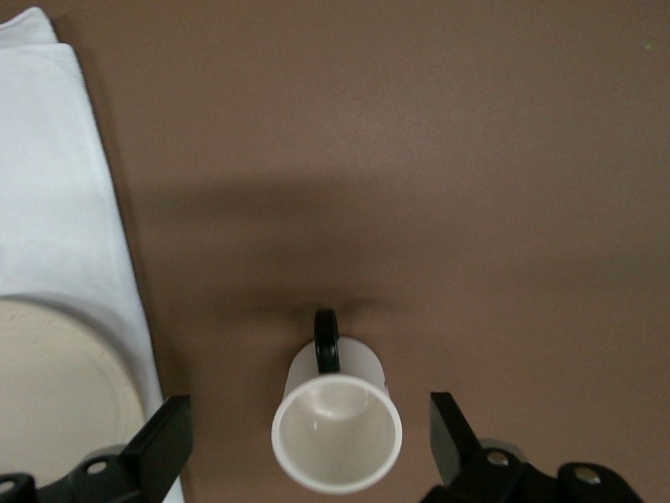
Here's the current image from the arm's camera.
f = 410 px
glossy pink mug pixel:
not in frame
the mug z distance from camera (cm):
37
distance from camera to pixel (95, 347) (cm):
36
